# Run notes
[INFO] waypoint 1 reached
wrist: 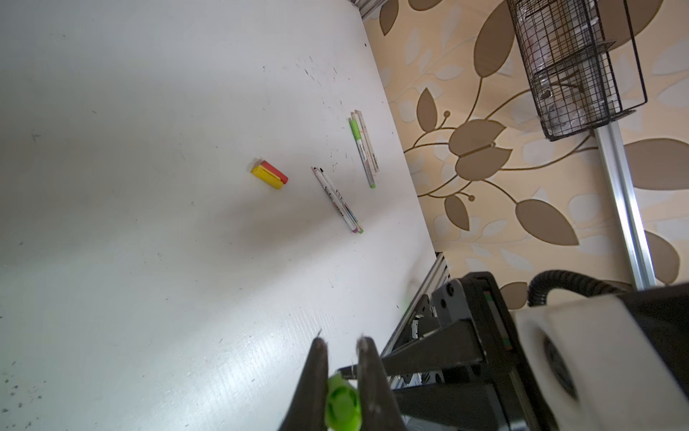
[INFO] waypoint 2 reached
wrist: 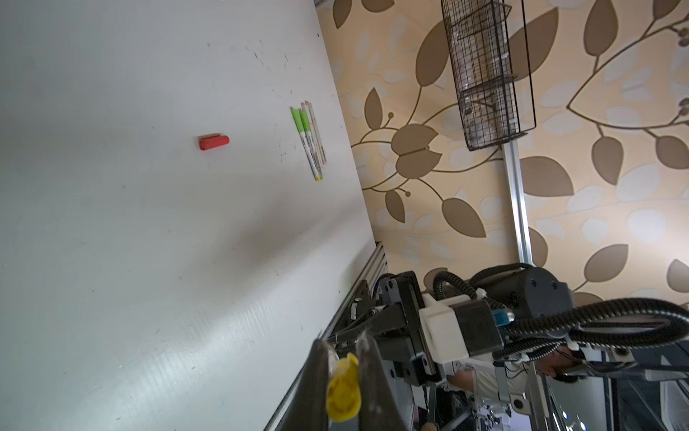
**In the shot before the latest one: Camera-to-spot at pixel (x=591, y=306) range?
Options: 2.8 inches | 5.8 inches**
2.8 inches

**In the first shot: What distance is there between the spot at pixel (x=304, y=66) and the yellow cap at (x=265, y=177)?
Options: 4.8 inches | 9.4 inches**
9.4 inches

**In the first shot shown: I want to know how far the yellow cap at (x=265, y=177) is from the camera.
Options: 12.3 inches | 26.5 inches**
12.3 inches

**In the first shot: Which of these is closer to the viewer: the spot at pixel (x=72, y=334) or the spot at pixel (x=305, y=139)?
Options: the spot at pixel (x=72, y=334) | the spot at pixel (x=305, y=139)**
the spot at pixel (x=72, y=334)

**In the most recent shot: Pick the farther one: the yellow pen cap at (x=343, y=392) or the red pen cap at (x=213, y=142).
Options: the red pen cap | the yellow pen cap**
the red pen cap

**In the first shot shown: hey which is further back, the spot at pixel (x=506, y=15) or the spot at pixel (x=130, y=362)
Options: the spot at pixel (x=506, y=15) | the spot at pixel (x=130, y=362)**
the spot at pixel (x=506, y=15)

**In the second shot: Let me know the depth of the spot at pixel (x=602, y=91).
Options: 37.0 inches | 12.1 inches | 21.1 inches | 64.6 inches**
21.1 inches

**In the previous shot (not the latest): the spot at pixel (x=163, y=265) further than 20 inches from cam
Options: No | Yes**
No

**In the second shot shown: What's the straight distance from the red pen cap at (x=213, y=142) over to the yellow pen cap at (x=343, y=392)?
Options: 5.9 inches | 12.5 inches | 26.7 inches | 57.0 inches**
12.5 inches

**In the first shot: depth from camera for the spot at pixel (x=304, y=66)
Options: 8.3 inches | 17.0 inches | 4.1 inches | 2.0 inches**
17.0 inches

